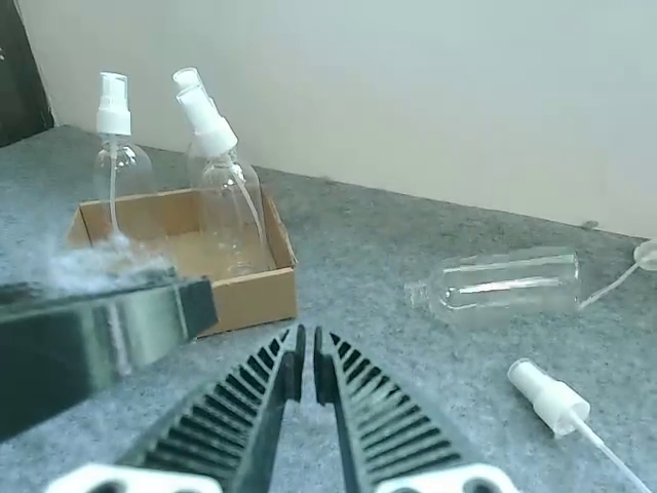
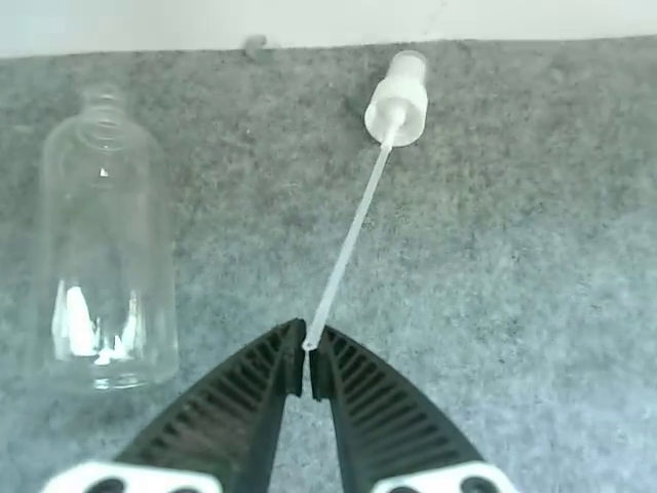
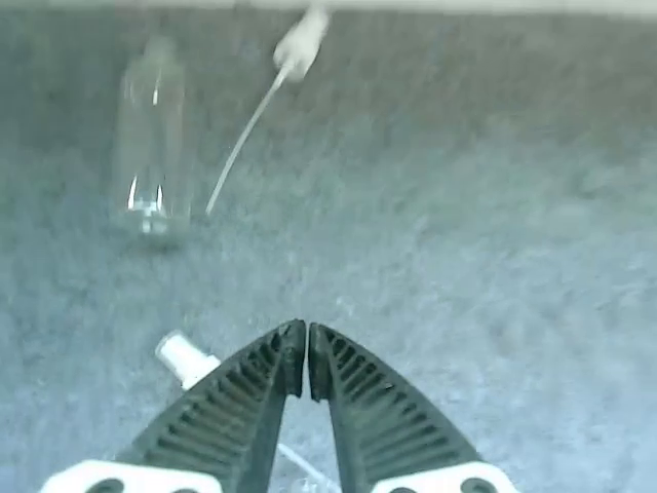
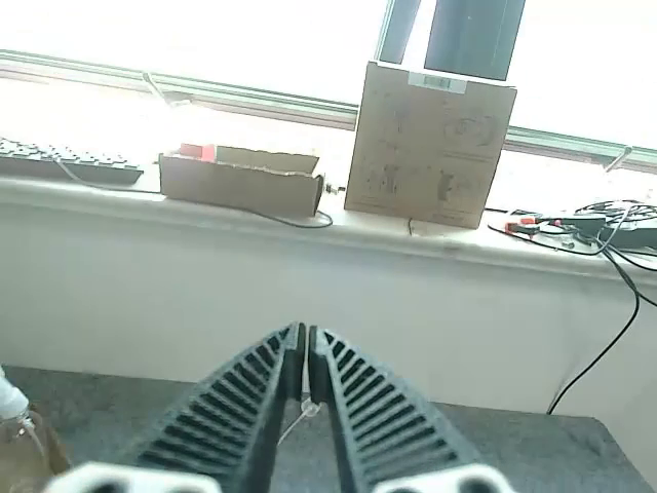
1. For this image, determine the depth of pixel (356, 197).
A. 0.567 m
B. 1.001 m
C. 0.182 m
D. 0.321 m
A
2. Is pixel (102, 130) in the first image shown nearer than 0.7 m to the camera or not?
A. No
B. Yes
B
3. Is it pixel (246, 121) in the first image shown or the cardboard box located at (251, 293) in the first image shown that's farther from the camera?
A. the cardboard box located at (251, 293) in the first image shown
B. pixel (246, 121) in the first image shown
B
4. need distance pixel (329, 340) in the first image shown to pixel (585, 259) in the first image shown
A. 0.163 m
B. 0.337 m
B
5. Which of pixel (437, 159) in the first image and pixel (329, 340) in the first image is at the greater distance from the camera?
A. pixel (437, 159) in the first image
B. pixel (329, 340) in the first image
A
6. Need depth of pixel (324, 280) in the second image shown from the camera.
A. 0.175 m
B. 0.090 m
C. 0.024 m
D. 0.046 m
A
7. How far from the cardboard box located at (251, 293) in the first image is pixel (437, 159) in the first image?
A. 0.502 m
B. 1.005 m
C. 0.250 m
C
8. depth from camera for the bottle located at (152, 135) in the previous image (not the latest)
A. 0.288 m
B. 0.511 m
A
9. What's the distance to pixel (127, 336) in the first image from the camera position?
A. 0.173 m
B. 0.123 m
B
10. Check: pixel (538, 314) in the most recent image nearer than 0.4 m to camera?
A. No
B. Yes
A
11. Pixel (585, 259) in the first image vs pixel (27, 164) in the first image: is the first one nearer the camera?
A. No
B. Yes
B
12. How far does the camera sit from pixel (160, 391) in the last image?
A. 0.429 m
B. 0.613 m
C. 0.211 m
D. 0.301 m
B
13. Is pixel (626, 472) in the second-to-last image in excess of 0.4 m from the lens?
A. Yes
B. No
B
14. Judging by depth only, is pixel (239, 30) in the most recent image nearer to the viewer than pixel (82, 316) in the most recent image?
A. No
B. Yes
A
